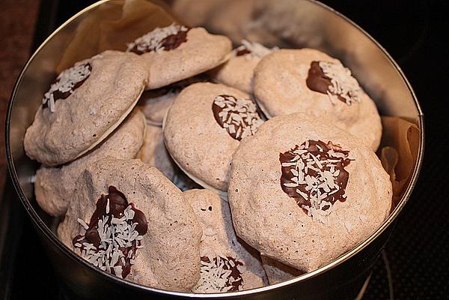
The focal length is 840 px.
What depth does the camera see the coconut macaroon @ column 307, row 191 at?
32 centimetres from the camera.

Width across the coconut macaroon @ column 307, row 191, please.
It measures about 6 centimetres.

